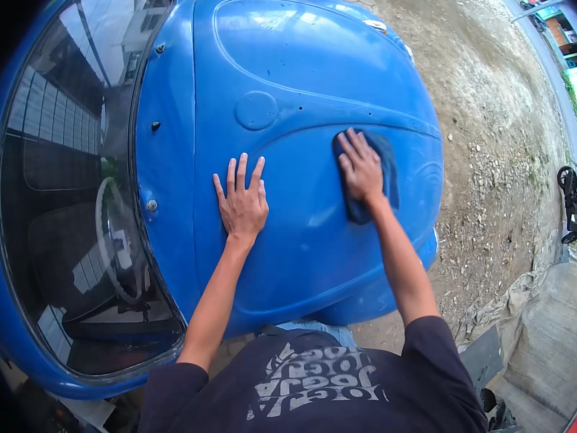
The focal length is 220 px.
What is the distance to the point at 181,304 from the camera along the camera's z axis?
455 millimetres

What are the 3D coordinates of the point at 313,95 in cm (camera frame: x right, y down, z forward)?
(5.1, -27.7, 45.1)

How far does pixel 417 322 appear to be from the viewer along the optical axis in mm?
261

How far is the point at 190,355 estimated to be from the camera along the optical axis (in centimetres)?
29.3

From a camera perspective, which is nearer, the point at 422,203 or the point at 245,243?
the point at 245,243

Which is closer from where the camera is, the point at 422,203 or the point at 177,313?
the point at 177,313

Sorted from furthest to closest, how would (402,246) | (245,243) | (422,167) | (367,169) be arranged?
(422,167) > (367,169) > (245,243) > (402,246)

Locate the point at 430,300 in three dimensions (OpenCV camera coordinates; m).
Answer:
(0.225, 0.134, 0.284)

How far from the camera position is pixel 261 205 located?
17.32 inches

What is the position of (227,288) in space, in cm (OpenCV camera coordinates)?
(-11.6, 13.2, 38.6)

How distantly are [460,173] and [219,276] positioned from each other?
2033 millimetres

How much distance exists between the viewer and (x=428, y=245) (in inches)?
33.78

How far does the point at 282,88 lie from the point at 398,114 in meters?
0.334

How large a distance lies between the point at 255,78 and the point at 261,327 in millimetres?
607

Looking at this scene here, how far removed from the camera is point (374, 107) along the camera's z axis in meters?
0.495

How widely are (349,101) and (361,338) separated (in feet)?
5.580

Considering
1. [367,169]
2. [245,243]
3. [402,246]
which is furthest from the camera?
[367,169]

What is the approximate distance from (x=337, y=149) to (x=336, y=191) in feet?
0.321

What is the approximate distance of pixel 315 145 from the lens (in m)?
0.470

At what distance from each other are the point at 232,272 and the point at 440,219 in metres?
1.753

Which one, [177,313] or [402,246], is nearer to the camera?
[402,246]

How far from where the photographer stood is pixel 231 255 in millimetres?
407

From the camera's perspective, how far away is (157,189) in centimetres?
40.6
